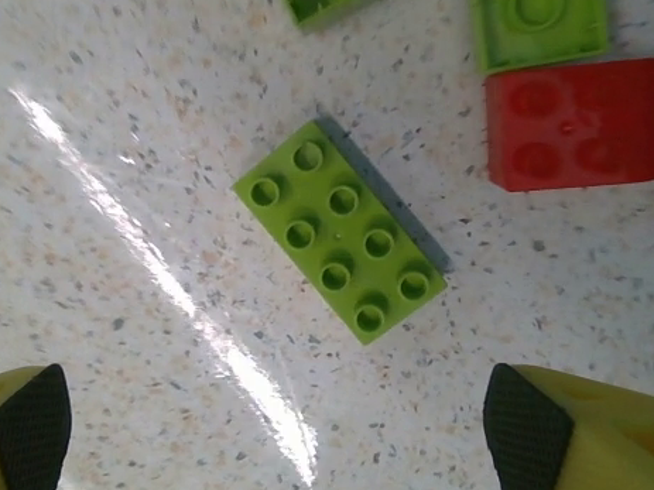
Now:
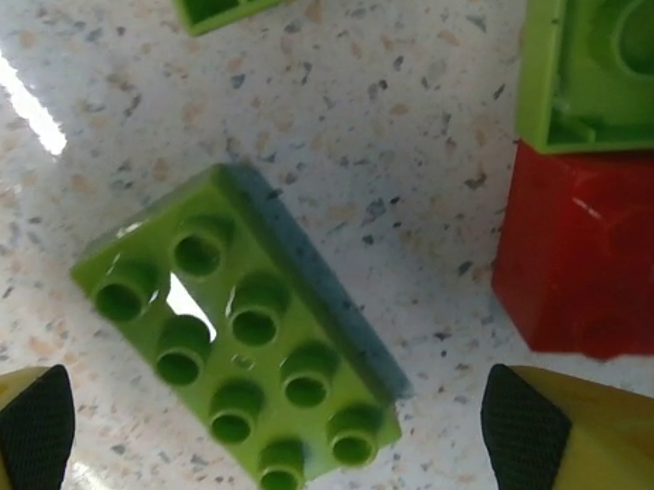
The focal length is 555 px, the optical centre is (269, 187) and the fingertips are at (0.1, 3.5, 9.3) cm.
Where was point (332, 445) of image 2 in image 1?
[400, 287]
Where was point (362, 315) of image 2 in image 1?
[410, 211]
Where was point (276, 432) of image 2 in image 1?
[364, 287]
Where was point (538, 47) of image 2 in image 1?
[475, 22]
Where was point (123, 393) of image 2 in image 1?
[262, 286]
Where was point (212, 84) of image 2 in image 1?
[306, 74]
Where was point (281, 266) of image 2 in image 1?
[355, 173]
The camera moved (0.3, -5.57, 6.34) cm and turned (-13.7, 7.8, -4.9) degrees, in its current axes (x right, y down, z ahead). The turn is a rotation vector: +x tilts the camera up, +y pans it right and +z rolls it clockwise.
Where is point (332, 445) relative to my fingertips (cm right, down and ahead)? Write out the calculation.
Same point in image 1: (400, 287)
Lens distortion: small
With the camera's turn undone = (400, 287) rotated by (13.7, -7.8, 4.9) degrees = (318, 160)
Parallax in y = 160 - 445 = -285 px
Pixels from centre = 160 - 187 = -27 px
Depth = (focal length × move down - pixels from centre × move ahead) / parallax = (555 × (-5.57) - (-27) × 6.34) / (-285) = (-3091.35 - (-171.18)) / (-285) = -2920.17 / (-285) = 10.2 cm
Right of the camera = (x - centre x) × depth / focal length = (332 - 269) × 10.2 / 555 = 1.2 cm
Down from the camera = (y - centre y) × depth / focal length = (445 - 187) × 10.2 / 555 = 4.7 cm
Offset = (right, down, depth) - fingertips = (1.2, 4.7, 10.2) - (0.1, 3.5, 9.3) = (1.1, 1.2, 0.9) cm
Between the fingers? maybe
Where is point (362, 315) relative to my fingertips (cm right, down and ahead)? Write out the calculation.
Same point in image 1: (410, 211)
Lens distortion: small
With the camera's turn undone = (410, 211) rotated by (13.7, -7.8, 4.9) degrees = (336, 87)
Parallax in y = 87 - 315 = -228 px
Pixels from centre = 87 - 187 = -100 px
Depth = (focal length × move down - pixels from centre × move ahead) / parallax = (555 × (-5.57) - (-100) × 6.34) / (-228) = (-3091.35 - (-634)) / (-228) = -2457.35 / (-228) = 10.8 cm
Right of the camera = (x - centre x) × depth / focal length = (362 - 269) × 10.8 / 555 = 1.8 cm
Down from the camera = (y - centre y) × depth / focal length = (315 - 187) × 10.8 / 555 = 2.5 cm
Offset = (right, down, depth) - fingertips = (1.8, 2.5, 10.8) - (0.1, 3.5, 9.3) = (1.7, -1.0, 1.5) cm
Between the fingers? no
